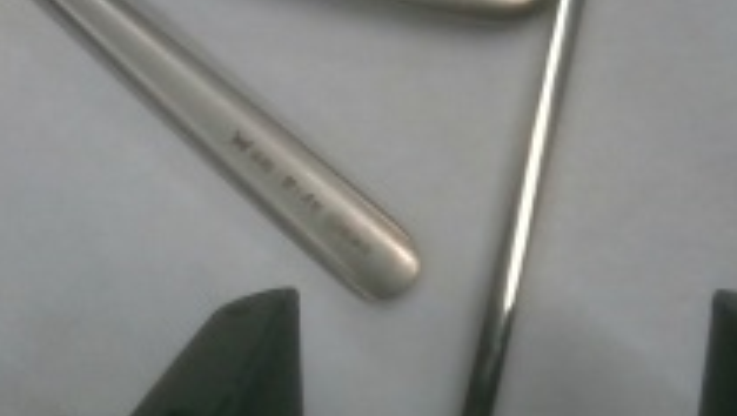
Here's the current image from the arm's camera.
> Is it more than 6 centimeters from the camera to the surface at <146, 259>?
(A) Yes
(B) No
A
> Give me the depth of the surface at <453, 290>.
(A) 7.5 centimeters
(B) 13.2 centimeters
B
> What distance separates the surface at <262, 266> from the camera?
(A) 24.2 centimeters
(B) 7.6 centimeters
(C) 13.5 centimeters
C
> What distance separates the surface at <625, 386> from the fork handle located at <216, 132>?
(A) 14.8 centimeters
(B) 8.3 centimeters
B
> Report the depth value at the fork handle located at <216, 132>.
(A) 13.6 centimeters
(B) 6.0 centimeters
(C) 9.0 centimeters
A
> depth from camera for the surface at <625, 386>
(A) 2.9 centimeters
(B) 4.7 centimeters
(C) 12.8 centimeters
(D) 7.8 centimeters
C
> How far is the surface at <146, 259> from the surface at <453, 290>?
(A) 5.4 centimeters
(B) 11.2 centimeters
A
